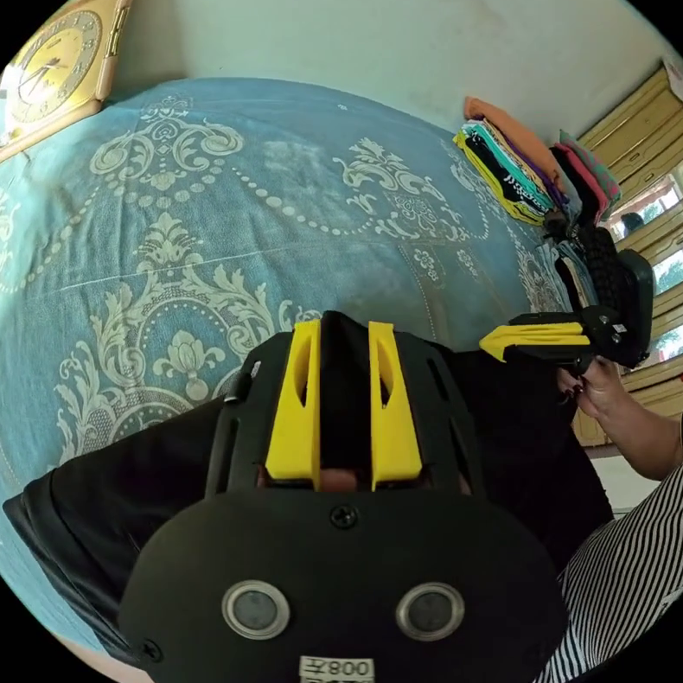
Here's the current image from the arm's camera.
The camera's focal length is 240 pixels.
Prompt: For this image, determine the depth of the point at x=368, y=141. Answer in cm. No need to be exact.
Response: 41

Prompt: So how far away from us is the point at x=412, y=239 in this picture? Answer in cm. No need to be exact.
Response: 36

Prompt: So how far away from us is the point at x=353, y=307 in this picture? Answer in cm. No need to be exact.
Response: 28

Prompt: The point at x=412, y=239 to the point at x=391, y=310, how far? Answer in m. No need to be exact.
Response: 0.15

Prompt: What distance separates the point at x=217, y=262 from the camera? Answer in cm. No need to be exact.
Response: 23

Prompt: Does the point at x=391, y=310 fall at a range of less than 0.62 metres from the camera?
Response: Yes

